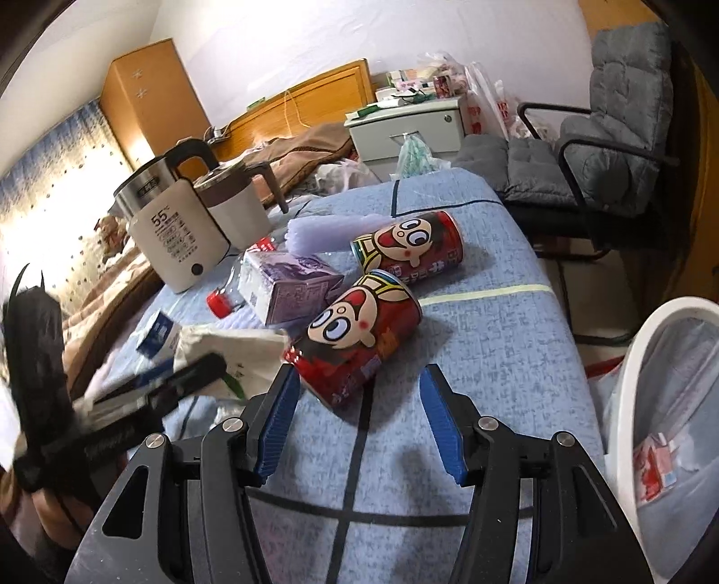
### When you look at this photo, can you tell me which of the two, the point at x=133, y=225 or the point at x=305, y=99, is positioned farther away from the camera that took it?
The point at x=305, y=99

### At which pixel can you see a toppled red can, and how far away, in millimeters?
x=359, y=337, 154 millimeters

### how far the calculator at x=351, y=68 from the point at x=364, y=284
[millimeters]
Not in this picture

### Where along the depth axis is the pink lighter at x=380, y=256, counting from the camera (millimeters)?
Pink lighter not visible

